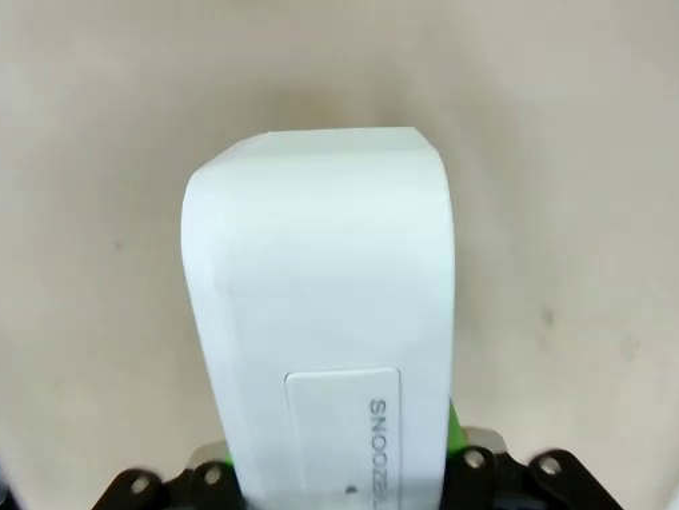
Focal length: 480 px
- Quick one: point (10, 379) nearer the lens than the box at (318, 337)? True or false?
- false
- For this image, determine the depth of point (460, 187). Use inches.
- 7.3 inches
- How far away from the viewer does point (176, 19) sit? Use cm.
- 16.1 centimetres
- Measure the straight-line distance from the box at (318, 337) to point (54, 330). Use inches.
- 7.4 inches
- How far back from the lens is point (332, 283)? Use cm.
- 8.0 centimetres
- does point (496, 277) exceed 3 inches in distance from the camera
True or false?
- true
